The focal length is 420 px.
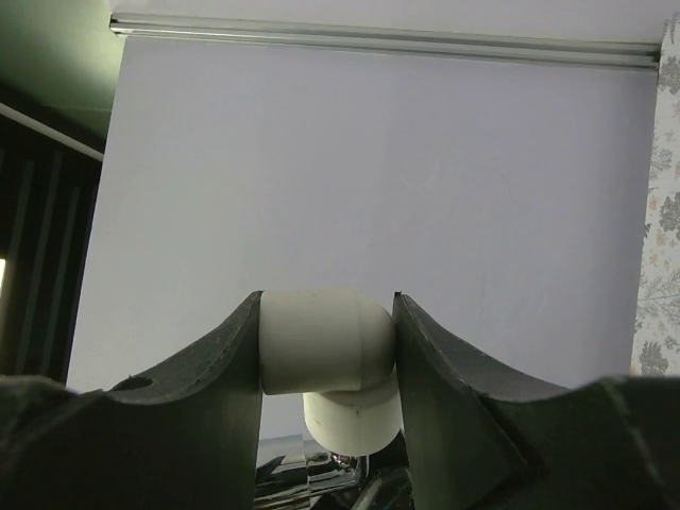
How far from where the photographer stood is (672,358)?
0.52 meters

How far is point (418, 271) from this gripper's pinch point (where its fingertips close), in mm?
574

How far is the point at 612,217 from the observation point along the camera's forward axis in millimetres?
680

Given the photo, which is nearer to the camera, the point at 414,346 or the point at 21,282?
the point at 414,346

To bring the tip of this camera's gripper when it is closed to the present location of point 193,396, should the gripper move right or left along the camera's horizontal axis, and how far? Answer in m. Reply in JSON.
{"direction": "left", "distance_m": 0.021}

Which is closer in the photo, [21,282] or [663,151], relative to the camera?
[663,151]

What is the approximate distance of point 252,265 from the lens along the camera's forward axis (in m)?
0.73

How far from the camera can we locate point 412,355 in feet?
0.36

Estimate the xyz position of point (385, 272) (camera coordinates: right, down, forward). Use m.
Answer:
(0.080, 0.027, 0.712)

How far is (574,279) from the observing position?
2.229 ft

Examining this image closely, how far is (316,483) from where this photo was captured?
16.8 cm

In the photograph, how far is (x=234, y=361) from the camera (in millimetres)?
91

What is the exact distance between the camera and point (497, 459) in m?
0.06

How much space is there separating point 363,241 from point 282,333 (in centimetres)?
60.0

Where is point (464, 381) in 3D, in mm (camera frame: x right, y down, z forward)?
(23, 22, 74)

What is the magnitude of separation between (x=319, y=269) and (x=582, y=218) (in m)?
0.45

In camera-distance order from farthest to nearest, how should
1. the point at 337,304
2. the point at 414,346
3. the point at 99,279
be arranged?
the point at 99,279
the point at 337,304
the point at 414,346

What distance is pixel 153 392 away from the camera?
6.8 cm

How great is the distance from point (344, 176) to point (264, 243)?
0.604ft

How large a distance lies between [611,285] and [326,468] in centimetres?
67.5

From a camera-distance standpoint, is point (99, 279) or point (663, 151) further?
point (99, 279)

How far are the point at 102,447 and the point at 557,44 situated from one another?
834 mm

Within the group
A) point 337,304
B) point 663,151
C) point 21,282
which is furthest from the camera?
point 21,282

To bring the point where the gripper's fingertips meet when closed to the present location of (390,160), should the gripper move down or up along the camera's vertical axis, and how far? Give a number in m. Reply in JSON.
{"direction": "up", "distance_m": 0.183}

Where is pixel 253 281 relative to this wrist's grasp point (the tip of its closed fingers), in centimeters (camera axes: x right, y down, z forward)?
(-14.7, 2.6, 58.3)

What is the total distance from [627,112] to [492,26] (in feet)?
0.88

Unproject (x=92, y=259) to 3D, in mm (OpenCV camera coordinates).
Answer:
(-454, 6, 765)
